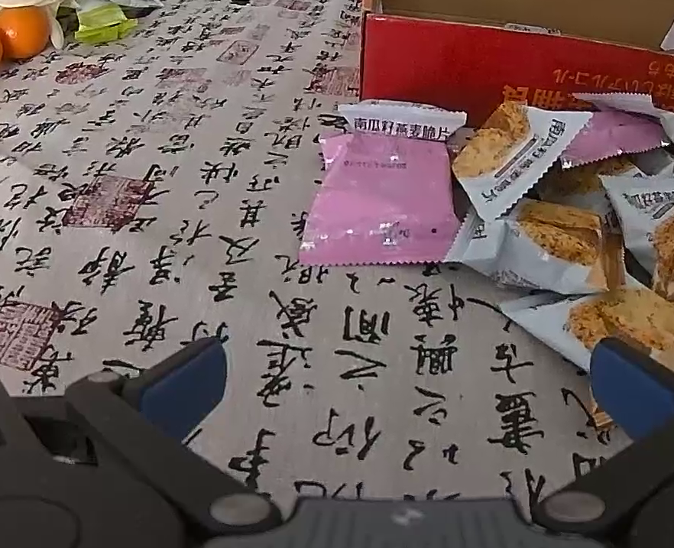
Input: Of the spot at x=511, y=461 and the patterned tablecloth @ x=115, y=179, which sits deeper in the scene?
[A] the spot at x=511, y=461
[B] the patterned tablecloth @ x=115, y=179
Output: [B]
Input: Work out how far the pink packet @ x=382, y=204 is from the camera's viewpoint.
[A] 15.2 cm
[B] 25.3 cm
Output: [B]
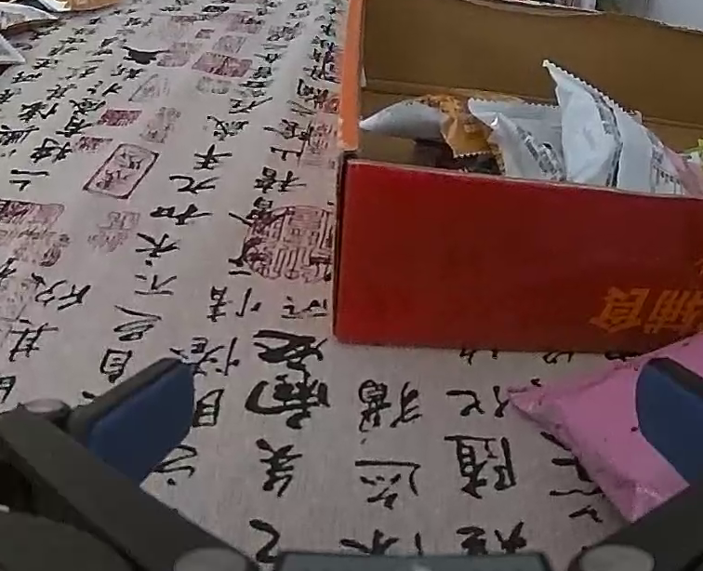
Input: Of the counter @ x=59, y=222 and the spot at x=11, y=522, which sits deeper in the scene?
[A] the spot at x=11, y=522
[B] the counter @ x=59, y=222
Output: [B]
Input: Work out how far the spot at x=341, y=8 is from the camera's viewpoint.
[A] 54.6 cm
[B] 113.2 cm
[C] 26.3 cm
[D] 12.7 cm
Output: [A]
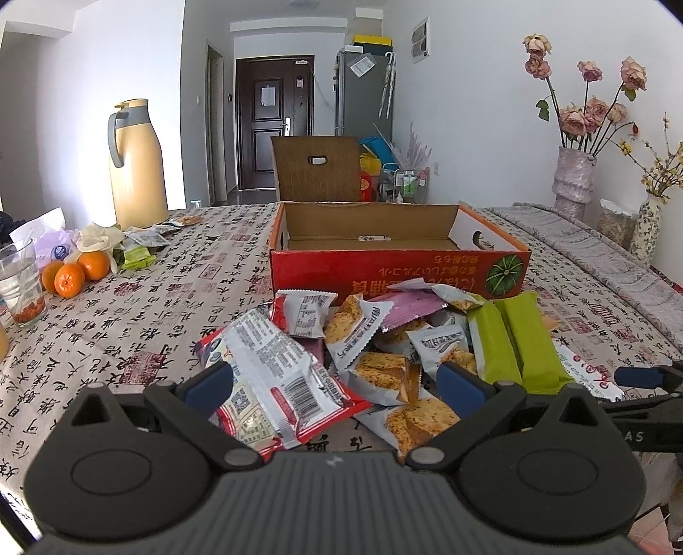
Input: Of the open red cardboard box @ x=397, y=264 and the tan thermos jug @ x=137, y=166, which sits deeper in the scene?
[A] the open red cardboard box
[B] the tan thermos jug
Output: [B]
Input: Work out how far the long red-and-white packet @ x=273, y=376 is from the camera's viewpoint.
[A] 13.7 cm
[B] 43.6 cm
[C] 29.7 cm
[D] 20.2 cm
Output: [D]
